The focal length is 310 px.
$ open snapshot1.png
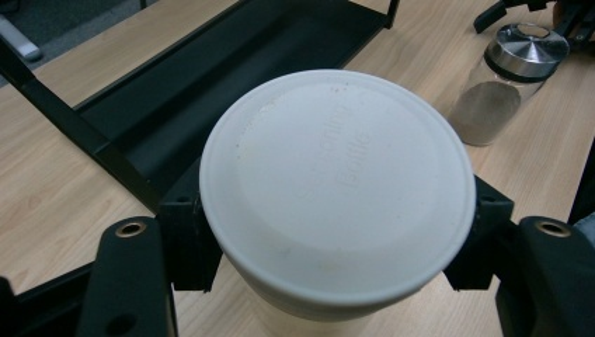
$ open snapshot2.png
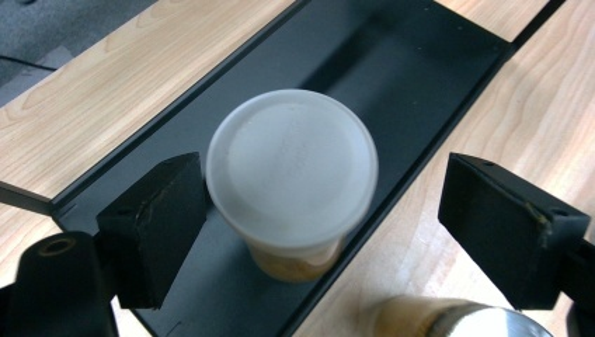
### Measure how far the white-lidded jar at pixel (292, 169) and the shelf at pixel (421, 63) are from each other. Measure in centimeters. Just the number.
26.1

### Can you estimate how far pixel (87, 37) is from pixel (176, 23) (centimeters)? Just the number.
116.6

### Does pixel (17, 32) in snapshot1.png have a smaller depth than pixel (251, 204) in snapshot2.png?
no

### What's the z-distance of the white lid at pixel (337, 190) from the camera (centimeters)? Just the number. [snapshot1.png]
7.5

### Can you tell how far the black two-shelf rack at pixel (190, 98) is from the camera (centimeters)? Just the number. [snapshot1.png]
36.3

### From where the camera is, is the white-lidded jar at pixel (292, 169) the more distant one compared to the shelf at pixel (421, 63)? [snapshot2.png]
no

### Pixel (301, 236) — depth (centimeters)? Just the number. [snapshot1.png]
6.9

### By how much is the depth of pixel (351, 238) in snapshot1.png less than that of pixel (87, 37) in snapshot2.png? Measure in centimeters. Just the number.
113.9

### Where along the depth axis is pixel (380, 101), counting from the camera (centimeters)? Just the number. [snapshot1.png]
9.0

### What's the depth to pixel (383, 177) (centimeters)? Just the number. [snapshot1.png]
7.7

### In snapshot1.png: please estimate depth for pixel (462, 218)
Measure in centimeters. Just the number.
7.2

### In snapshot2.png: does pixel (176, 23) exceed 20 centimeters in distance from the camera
yes

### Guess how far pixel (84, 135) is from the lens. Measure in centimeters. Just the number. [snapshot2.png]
28.9

